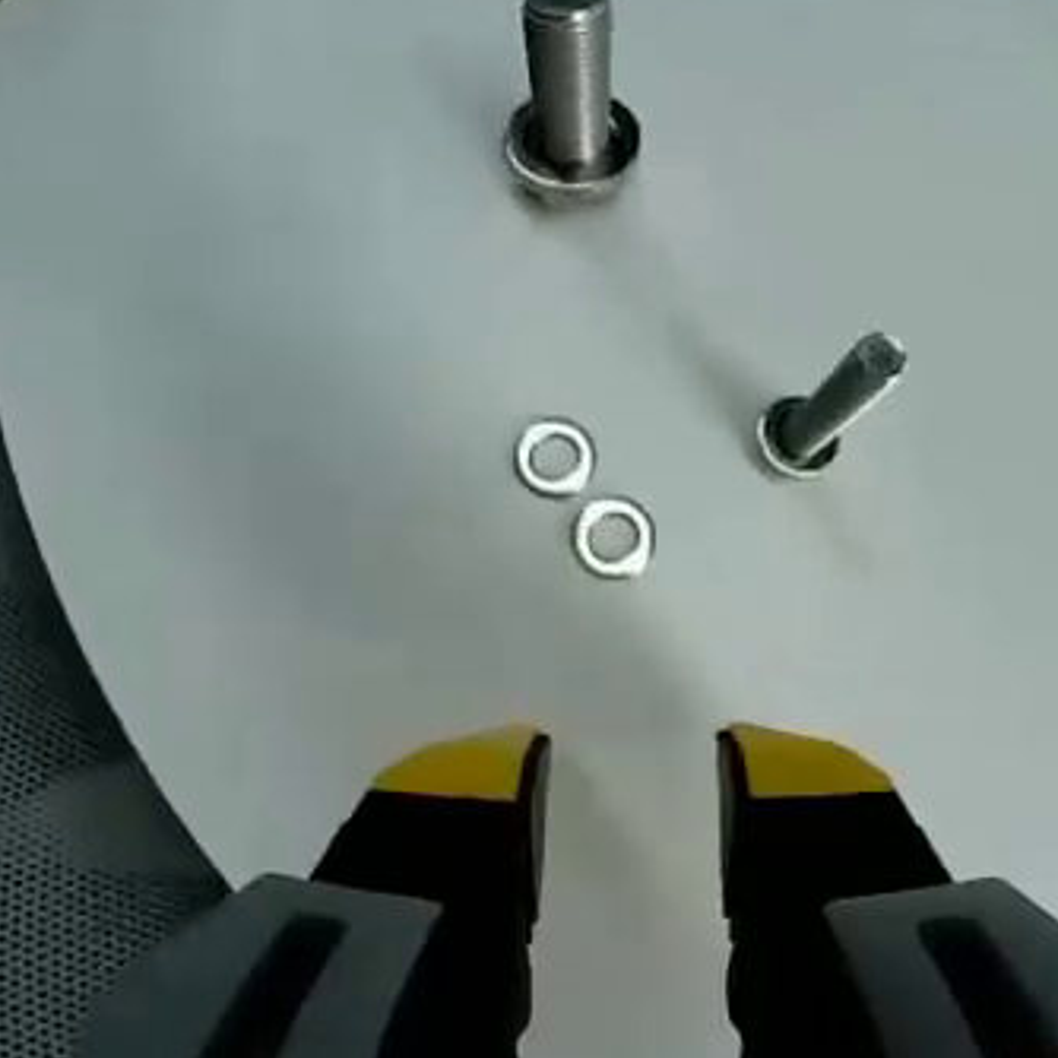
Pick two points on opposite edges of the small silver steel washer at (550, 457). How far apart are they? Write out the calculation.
Physical size ~ 1.9 cm
Edge pixels: (514, 457), (593, 457)
Size in the image = 593 - 514 = 79 px
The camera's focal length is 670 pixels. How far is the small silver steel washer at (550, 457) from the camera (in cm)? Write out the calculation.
Distance = focal length * physical size / size in the image = 670 * 1.9 / 79 = 16.1 cm
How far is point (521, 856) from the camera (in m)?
0.071
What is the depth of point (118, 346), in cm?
16.9
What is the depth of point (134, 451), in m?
0.161
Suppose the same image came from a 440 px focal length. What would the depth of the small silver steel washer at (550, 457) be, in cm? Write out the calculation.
Distance = focal length * physical size / size in the image = 440 * 1.9 / 79 = 10.6 cm
